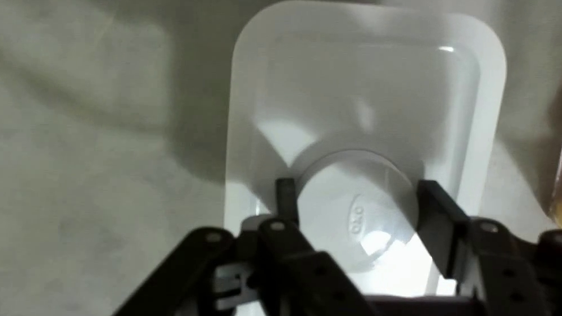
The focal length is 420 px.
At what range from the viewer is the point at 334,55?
6.28 inches

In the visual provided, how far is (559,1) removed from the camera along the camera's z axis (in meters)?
0.228

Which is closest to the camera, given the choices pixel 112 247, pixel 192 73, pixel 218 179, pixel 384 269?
pixel 384 269

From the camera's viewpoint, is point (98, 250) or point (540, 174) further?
point (98, 250)

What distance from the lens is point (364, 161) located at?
16.5cm

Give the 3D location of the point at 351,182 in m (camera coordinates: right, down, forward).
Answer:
(0.028, 0.010, 0.167)

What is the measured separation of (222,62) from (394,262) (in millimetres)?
150

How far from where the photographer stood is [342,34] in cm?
15.5

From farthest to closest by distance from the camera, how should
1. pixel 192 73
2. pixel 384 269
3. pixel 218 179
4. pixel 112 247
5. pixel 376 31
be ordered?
pixel 112 247
pixel 218 179
pixel 192 73
pixel 384 269
pixel 376 31

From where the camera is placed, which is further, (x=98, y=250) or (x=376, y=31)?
(x=98, y=250)

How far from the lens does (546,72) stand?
24.3 centimetres

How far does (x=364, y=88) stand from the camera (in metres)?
0.165

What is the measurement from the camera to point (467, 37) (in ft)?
0.511

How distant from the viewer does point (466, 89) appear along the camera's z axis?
0.548 ft

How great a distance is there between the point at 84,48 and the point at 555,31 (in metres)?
0.275

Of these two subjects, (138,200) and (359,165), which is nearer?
(359,165)

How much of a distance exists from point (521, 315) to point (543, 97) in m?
0.212

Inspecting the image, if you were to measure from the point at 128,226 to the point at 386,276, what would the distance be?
0.192 meters

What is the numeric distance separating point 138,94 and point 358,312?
221mm

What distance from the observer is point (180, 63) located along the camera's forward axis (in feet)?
0.830

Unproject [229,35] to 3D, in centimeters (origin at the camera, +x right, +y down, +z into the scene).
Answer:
(-3.0, -7.2, 24.5)

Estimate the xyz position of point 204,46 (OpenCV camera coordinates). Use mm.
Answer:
(-46, -67, 248)

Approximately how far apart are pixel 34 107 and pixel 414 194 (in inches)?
9.43
